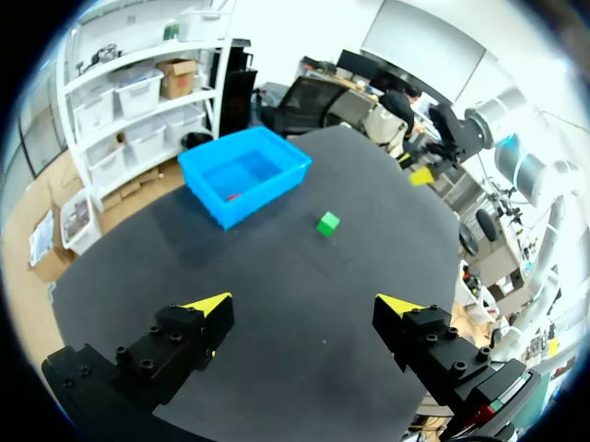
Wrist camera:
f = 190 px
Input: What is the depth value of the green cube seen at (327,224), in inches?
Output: Its depth is about 14.4 in.
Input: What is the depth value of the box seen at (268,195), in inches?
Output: Its depth is about 14.5 in.
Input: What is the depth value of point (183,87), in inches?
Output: Its depth is about 33.8 in.
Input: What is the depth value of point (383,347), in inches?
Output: Its depth is about 10.9 in.
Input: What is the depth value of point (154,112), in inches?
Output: Its depth is about 31.2 in.
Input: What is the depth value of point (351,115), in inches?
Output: Its depth is about 81.8 in.
